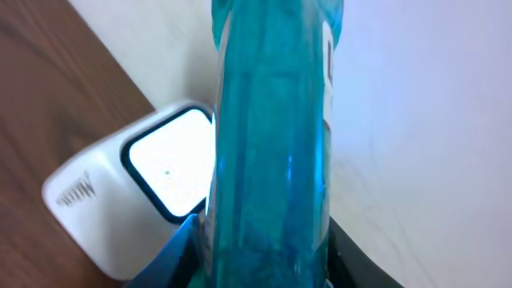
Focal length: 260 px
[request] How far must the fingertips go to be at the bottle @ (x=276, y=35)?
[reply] 6.9 centimeters.
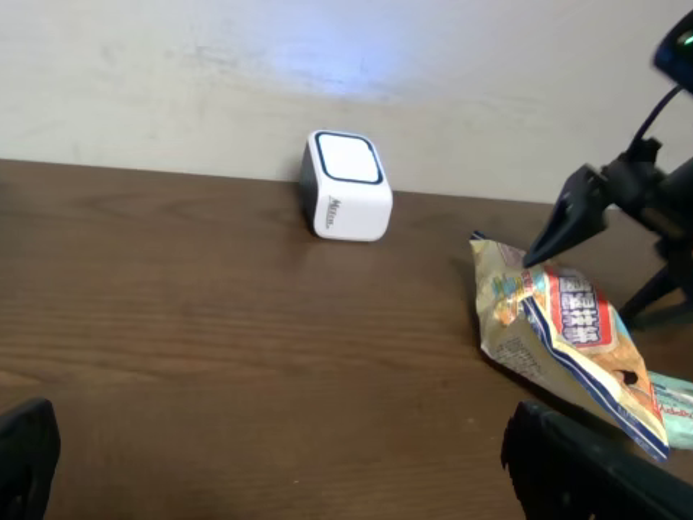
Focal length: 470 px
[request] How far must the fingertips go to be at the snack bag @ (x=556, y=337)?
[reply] 32.7 centimeters.
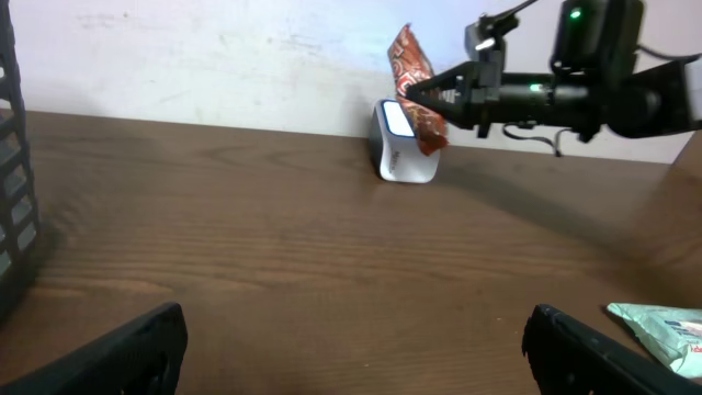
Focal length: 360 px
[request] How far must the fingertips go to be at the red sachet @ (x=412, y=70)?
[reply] 39.1 centimeters.
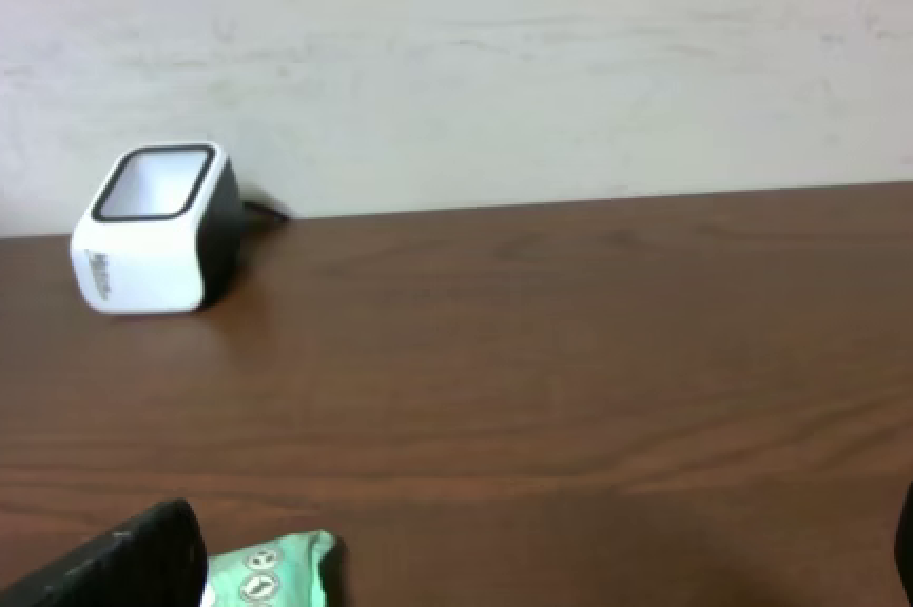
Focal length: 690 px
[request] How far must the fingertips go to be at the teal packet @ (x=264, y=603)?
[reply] 19.2 centimeters.
